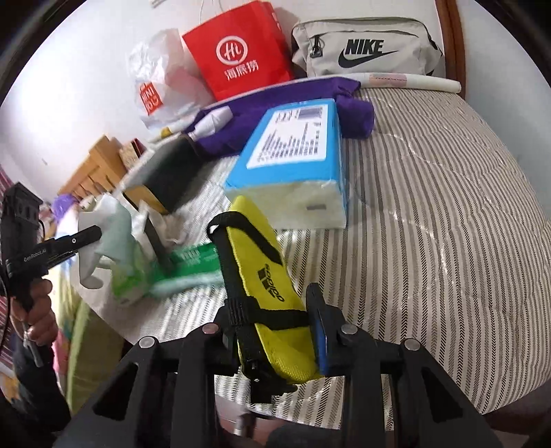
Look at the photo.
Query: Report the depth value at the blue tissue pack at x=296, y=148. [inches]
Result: 6.2 inches
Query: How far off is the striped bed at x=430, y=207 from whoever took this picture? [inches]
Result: 6.2 inches
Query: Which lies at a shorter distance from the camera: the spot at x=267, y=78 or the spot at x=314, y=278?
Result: The spot at x=314, y=278
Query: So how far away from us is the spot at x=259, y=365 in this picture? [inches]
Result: 2.7 inches
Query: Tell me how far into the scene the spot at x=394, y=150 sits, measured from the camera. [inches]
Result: 8.4 inches
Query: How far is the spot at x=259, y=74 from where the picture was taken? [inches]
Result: 16.9 inches
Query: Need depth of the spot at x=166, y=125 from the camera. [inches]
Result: 20.5 inches
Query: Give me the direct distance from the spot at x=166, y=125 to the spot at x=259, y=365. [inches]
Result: 26.9 inches
